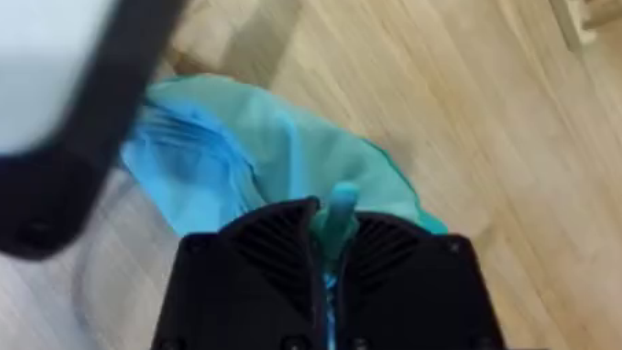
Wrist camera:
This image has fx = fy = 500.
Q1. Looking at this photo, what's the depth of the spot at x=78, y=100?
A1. The depth is 2.7 in.

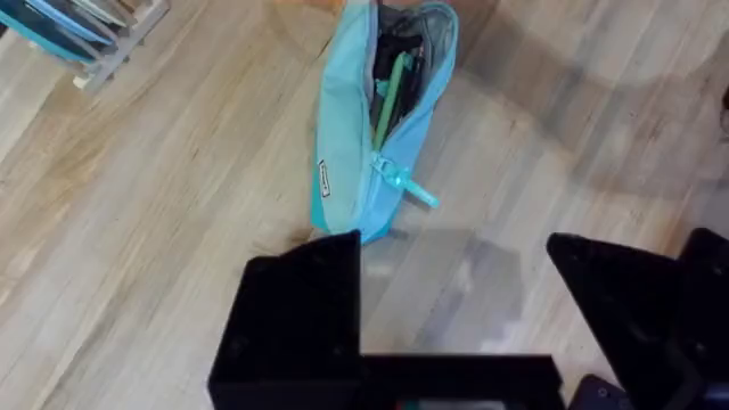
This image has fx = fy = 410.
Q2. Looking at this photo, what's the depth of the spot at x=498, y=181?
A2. The depth is 16.3 in.

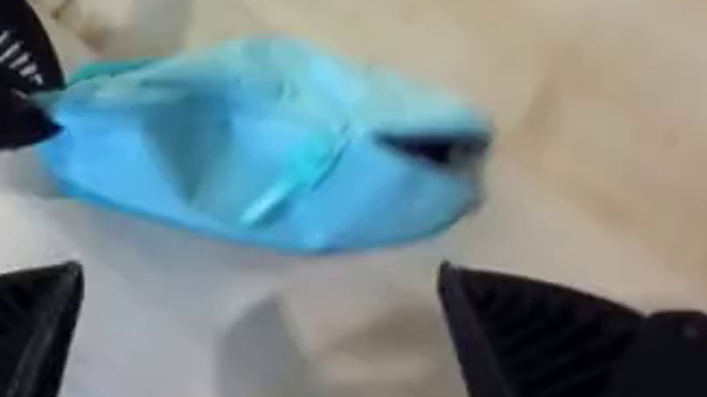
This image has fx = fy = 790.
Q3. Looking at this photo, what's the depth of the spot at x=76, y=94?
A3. The depth is 13.5 in.

